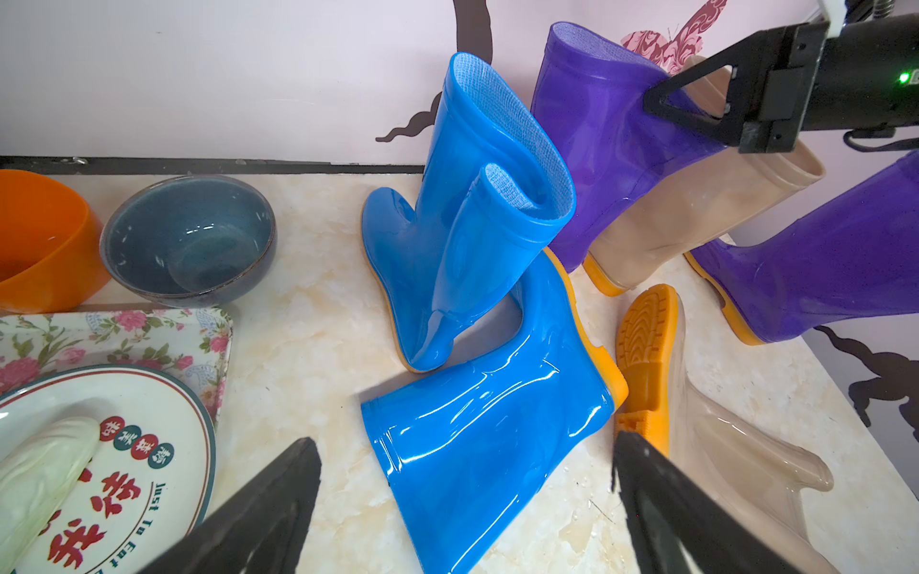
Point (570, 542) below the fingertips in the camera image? yes
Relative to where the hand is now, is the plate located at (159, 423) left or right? left
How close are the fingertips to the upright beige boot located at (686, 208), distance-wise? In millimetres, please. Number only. 383
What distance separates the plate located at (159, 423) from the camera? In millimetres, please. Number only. 281
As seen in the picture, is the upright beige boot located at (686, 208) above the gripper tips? yes
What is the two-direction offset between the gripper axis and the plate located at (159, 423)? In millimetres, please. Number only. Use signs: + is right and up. (-266, -148)
